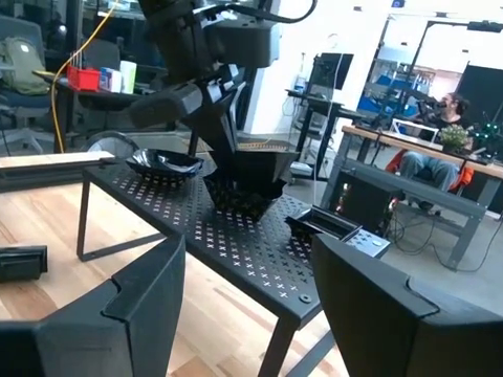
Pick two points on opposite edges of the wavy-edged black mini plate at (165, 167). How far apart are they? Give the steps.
Actual size ≈ 9.3 cm
Edge pixels: (127, 164), (200, 170)
Size in the image = √((200 - 127)² + (170 - 164)²) = 73 px
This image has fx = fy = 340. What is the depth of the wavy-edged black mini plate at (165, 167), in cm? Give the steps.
Depth = focal length × actual size / size in the image = 340 × 9.3 / 73 = 43.3 cm
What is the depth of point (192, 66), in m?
0.310
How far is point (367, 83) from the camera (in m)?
5.021
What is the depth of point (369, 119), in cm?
324.7
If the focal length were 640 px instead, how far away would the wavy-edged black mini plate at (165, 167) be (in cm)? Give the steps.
Depth = focal length × actual size / size in the image = 640 × 9.3 / 73 = 81.5 cm
